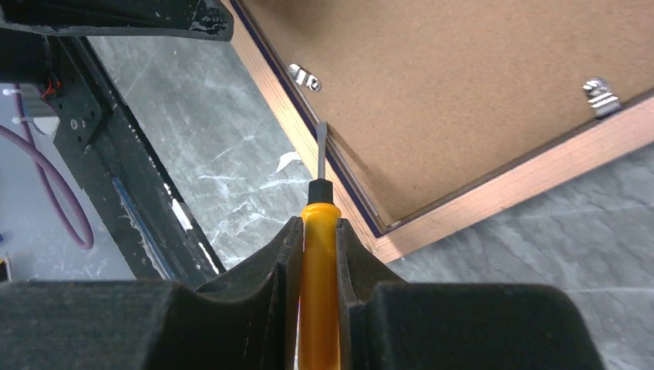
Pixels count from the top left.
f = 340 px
**Question:** what length is the small metal clip at (602, 100)
**Answer:** about 1.6 cm

**Question:** What's the 3D distance the screwdriver at (321, 213) to the small metal clip at (602, 100)?
**Answer:** about 12.2 cm

**Question:** Please tell me the depth of the small metal clip at (602, 100) as seen from the camera.
**Answer:** about 13.1 cm

**Question:** What's the depth of the screwdriver in this frame?
**Answer:** about 14.7 cm

